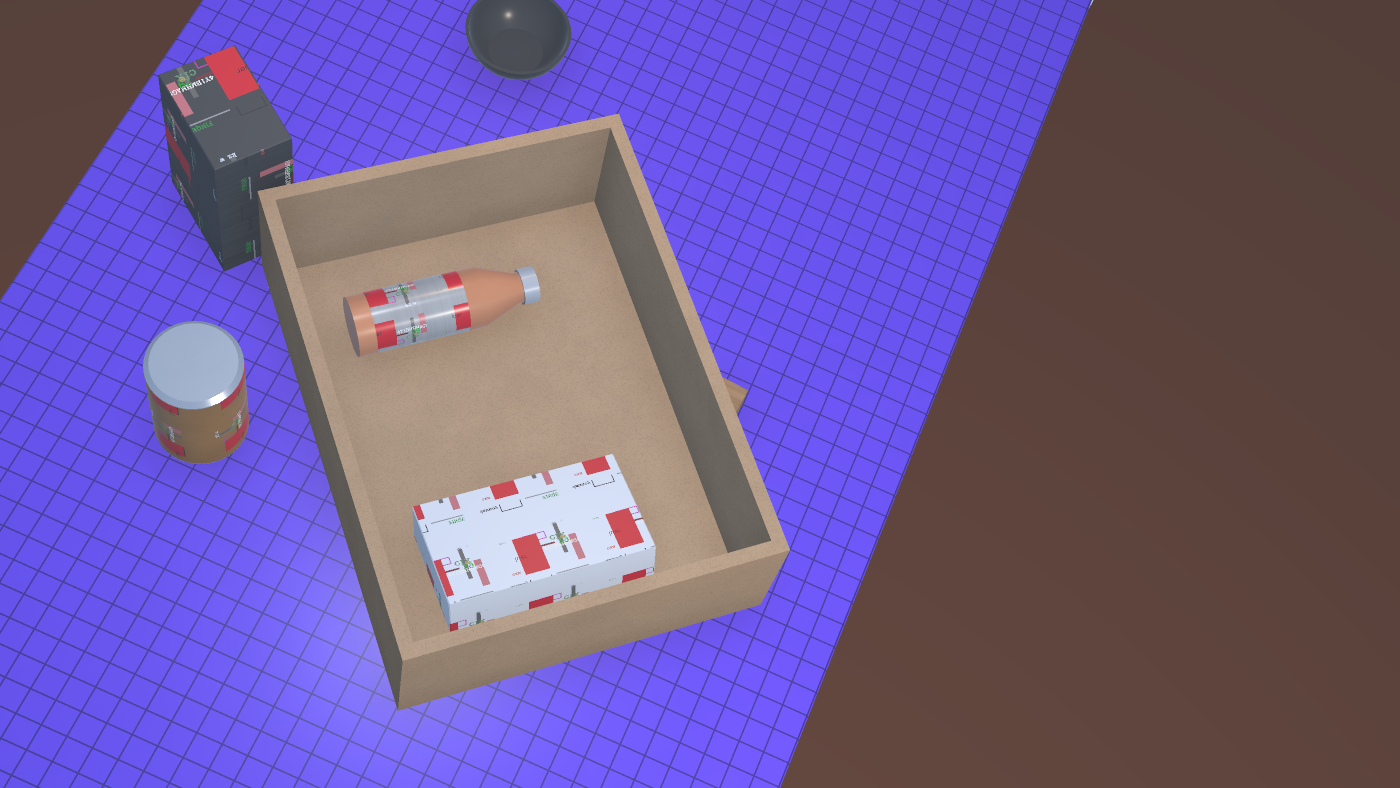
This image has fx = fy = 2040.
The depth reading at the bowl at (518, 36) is 1.8 metres.
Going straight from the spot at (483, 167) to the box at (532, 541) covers 0.3 metres.
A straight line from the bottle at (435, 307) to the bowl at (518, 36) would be 0.3 metres long.
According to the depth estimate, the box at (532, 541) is 1.6 metres from the camera.
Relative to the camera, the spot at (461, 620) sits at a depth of 1.6 metres.
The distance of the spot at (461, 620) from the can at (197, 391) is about 0.3 metres.
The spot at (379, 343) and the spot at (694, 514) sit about 0.3 metres from each other.
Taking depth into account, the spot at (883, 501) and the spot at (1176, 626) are 1.2 metres apart.
